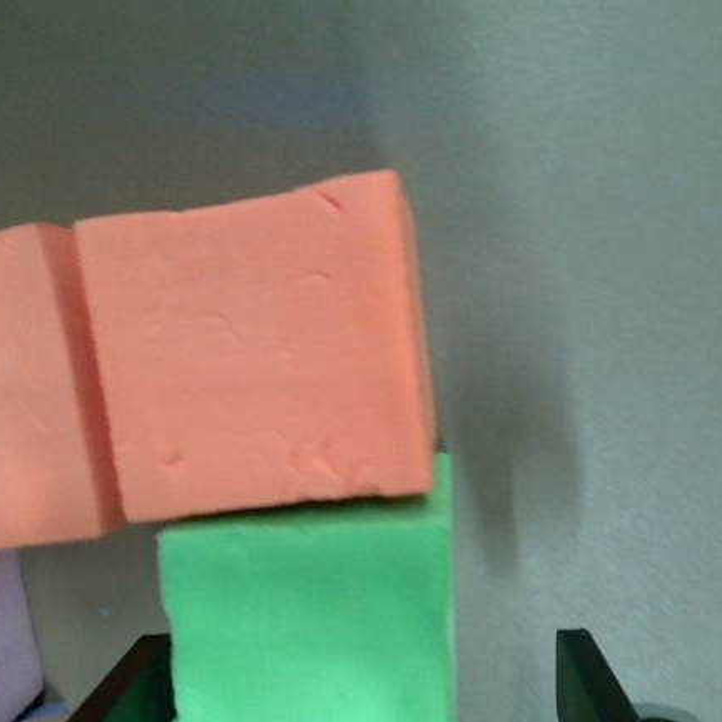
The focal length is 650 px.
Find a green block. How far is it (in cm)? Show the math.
Location: (311, 610)
Endpoints: (172, 632), (451, 627)
Size in the image = sqrt((451 - 172)**2 + (632 - 627)**2) = 279 px
Real size ~ 5.4 cm
Depth = focal length * real size / size in the image = 650 * 5.4 / 279 = 12.6 cm
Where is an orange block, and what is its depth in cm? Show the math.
Location: (259, 330)
Endpoints: (239, 203), (288, 501)
Size in the image = sqrt((288 - 239)**2 + (501 - 203)**2) = 302 px
Real size ~ 5.6 cm
Depth = focal length * real size / size in the image = 650 * 5.6 / 302 = 12.1 cm
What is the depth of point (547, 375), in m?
0.179
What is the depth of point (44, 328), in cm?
12.2
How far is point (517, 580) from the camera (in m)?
0.188
